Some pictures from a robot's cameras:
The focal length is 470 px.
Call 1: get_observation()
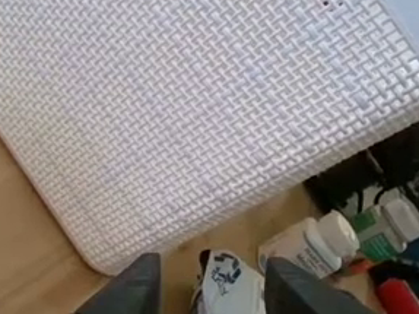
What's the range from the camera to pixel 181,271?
The depth is 33.2 cm.
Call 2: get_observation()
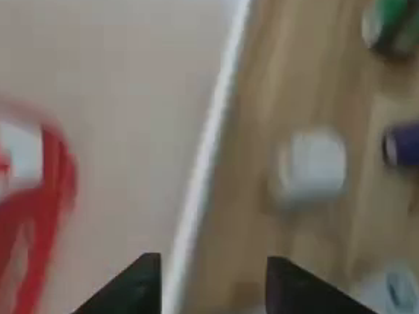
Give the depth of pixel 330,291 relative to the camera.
Close to 8.5 cm.
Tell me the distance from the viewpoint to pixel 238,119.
Around 44.0 cm.
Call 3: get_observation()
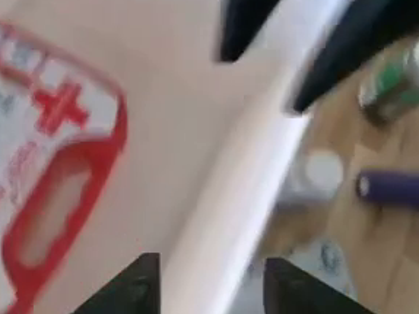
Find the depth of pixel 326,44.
About 18.3 cm.
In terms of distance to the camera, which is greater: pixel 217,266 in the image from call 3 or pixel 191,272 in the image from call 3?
Pixel 191,272 in the image from call 3 is further.
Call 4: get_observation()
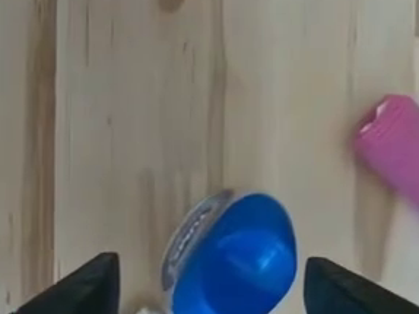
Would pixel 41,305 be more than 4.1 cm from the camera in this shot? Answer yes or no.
yes
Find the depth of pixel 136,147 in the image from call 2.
41.9 cm.
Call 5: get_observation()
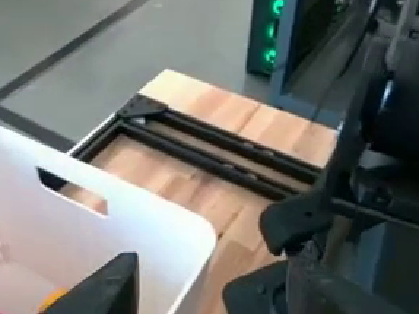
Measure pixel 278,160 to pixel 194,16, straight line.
Around 206.5 cm.
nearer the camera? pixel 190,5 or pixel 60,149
Pixel 60,149 is closer.
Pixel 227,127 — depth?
That's 75.3 cm.
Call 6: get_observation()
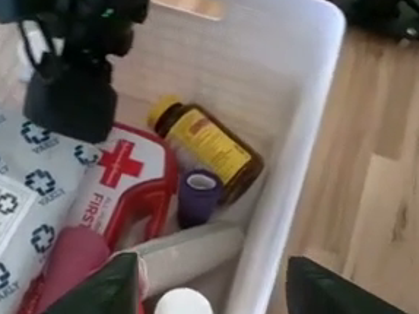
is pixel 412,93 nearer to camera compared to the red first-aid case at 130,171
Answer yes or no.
no
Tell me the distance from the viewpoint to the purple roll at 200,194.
It's about 46.6 cm away.
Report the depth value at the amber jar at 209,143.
It's roughly 51.1 cm from the lens.
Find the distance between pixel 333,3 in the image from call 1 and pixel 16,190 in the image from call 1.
Somewhere around 17.7 cm.
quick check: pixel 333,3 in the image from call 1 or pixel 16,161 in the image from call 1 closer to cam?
Looks like pixel 333,3 in the image from call 1.
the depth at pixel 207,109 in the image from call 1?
Around 21.7 cm.
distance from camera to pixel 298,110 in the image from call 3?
Its depth is about 19.8 cm.
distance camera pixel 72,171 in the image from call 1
The depth is 23.9 cm.
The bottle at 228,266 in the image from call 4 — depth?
I'd say 19.1 cm.
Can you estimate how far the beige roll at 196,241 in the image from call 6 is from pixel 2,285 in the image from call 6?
About 18.1 cm.
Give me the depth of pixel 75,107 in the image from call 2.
42.9 cm or so.
